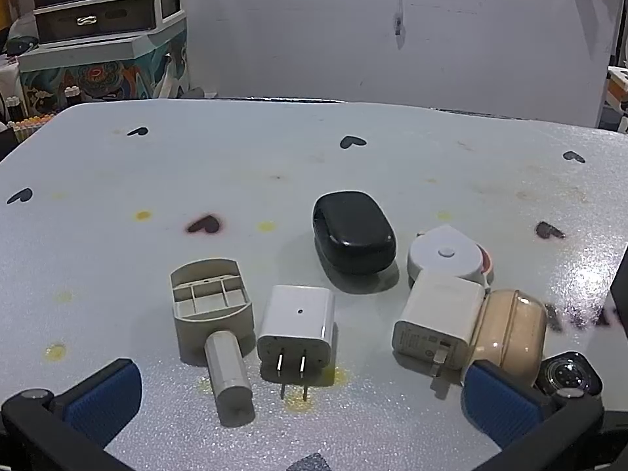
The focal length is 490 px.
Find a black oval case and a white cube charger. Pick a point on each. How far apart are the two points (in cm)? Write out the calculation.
Black oval case: pixel (355, 230), depth ~ 33.3 cm
White cube charger: pixel (437, 320), depth ~ 26.8 cm
Gap in the image plane ~ 6.6 cm
Depth gap = 33.3 - 26.8 = 6.5 cm
Total distance = sqrt(gap in the image plane**2 + depth gap**2) = sqrt(6.6**2 + 6.5**2) = 9.3 cm
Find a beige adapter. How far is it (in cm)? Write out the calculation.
Pixel: (212, 316)
Edge pixels: (173, 316), (250, 301)
Apparent span = sqrt((250 - 173)**2 + (316 - 301)**2) = 78 px
Physical span ~ 4.9 cm
Depth = focal length * physical span / apparent span = 490 * 4.9 / 78 = 30.8 cm
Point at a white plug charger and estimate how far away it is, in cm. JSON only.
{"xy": [298, 329], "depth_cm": 26.9}
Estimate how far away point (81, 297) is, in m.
0.327
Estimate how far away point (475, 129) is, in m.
0.540
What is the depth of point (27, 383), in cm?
26.4
